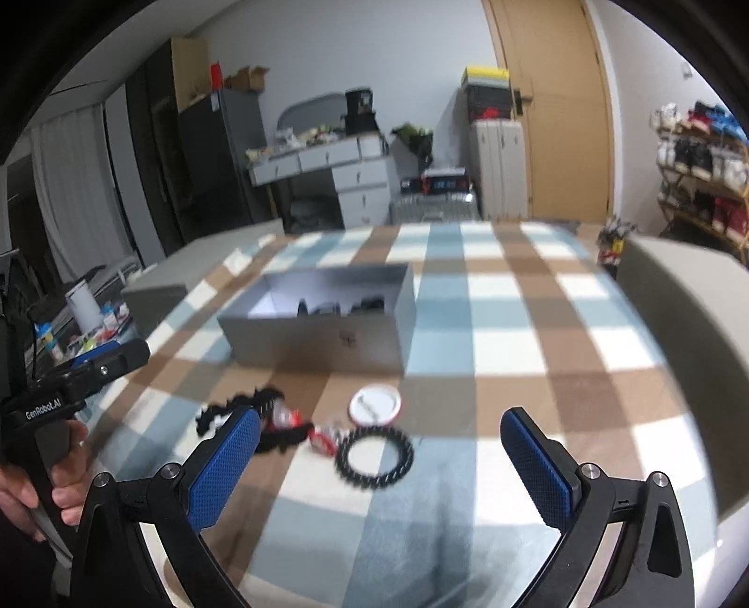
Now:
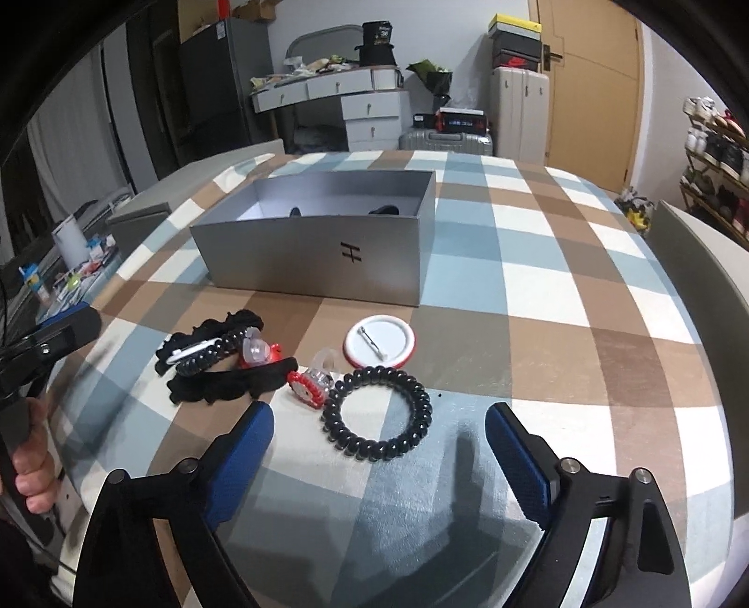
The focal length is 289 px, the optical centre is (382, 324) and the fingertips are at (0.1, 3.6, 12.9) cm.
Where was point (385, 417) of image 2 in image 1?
[381, 459]
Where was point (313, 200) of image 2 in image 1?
[316, 291]
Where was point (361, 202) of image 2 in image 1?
[355, 292]
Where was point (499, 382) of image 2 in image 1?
[467, 427]
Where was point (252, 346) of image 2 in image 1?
[279, 415]
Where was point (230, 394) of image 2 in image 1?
[261, 449]
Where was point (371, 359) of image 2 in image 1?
[369, 419]
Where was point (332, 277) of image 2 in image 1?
[334, 357]
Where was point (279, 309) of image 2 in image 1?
[296, 385]
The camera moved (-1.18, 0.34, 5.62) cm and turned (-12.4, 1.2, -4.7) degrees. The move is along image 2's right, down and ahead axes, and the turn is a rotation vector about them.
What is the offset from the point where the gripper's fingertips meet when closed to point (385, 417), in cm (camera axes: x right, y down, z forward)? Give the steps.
In image 1: (381, 459)
Lens distortion: too large to triangulate
Depth by eye: about 13.8 cm
Right of the camera: about 0.2 cm
Down from the camera: about 4.6 cm
From the fingertips = (right, down, depth) - fingertips = (0.2, 4.6, 13.8) - (0.1, 3.6, 12.9) = (0.1, 1.0, 0.9) cm
Between the fingers? maybe
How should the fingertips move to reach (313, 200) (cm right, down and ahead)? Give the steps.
In image 1: (316, 291)
Lens distortion: too large to triangulate
Depth by eye: about 25.0 cm
Right of the camera: about -6.5 cm
Down from the camera: about -11.8 cm
From the fingertips = (right, down, depth) - fingertips = (-6.5, -11.8, 25.0) - (0.1, 3.6, 12.9) = (-6.6, -15.4, 12.1) cm
Between the fingers? no
